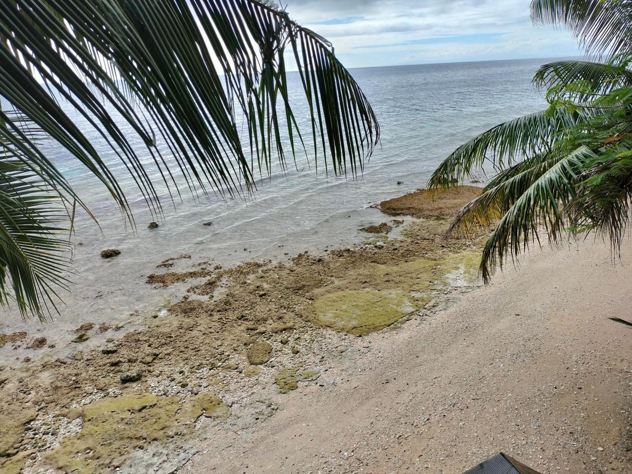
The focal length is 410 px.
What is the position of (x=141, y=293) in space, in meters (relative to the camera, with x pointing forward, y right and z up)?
(10.59, -4.48, -1.44)

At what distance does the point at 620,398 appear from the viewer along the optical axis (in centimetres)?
523

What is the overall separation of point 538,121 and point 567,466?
15.5ft

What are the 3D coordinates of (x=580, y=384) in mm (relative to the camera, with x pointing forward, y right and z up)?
(5543, 3555, -1980)

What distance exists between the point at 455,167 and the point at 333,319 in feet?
12.3

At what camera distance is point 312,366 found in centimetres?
704

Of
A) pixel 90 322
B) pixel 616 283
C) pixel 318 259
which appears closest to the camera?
pixel 616 283

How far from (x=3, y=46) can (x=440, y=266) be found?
402 inches

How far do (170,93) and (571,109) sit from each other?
4455mm

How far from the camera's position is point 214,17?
1001mm

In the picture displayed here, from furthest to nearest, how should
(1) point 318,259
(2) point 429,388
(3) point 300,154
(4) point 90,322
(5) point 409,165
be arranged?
(3) point 300,154 > (5) point 409,165 > (1) point 318,259 > (4) point 90,322 > (2) point 429,388

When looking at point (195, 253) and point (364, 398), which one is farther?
point (195, 253)

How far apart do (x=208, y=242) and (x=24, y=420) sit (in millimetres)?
7895

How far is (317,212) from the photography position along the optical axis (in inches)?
627

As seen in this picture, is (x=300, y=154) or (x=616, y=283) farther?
(x=300, y=154)

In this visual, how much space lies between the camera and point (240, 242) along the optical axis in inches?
531

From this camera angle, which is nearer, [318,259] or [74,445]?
[74,445]

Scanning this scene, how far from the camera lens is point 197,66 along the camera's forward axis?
947mm

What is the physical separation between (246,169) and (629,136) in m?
4.35

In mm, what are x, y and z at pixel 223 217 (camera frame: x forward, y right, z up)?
(16312, -3654, 781)

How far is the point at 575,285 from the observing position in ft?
26.3

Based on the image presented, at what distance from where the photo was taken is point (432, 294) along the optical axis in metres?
8.92

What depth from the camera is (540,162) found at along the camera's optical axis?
5.58m
